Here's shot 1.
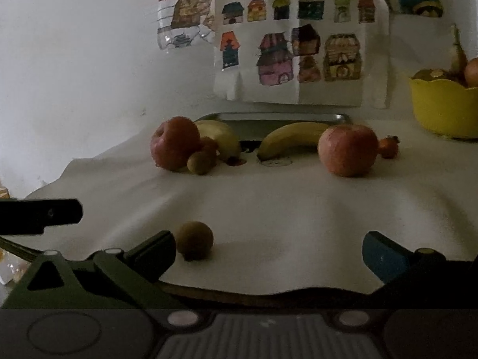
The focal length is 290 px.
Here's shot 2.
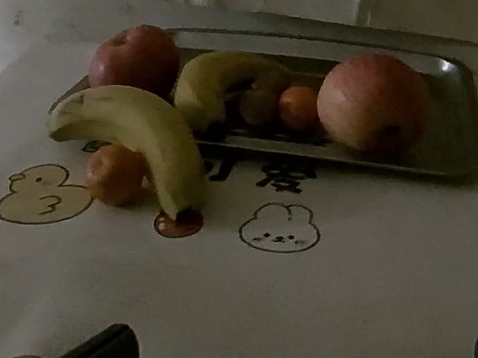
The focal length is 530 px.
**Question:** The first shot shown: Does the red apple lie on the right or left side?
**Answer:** Right

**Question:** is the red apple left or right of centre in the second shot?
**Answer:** Right

